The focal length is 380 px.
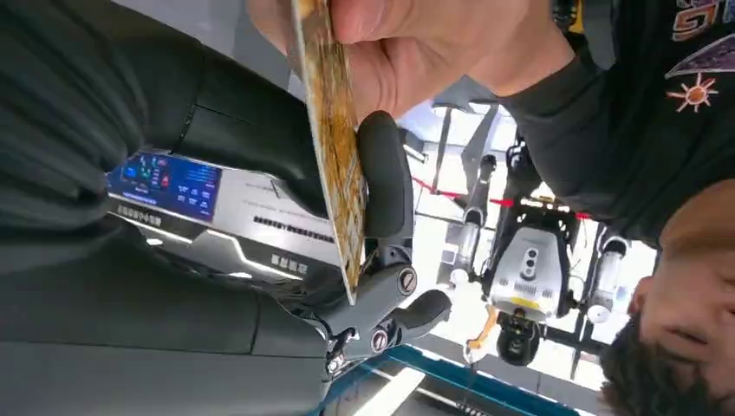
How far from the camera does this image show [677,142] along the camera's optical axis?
1.436ft

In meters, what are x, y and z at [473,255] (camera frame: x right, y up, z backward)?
(0.477, -0.202, -1.693)

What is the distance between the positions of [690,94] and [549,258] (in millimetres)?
1190

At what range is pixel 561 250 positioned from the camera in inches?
59.52

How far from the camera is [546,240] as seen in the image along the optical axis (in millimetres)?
1535

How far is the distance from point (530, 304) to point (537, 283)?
89mm

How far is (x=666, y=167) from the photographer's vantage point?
1.470 ft

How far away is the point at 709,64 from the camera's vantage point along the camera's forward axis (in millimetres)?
421

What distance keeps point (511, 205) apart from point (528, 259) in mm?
290

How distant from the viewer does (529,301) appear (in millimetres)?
1512

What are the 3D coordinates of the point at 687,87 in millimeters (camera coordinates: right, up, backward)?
(371, 143, -431)

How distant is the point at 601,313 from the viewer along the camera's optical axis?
1.435 m

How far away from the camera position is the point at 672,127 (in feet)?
1.439

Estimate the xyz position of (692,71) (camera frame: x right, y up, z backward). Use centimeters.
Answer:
(37.4, 16.1, -42.9)

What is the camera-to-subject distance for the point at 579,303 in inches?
59.98
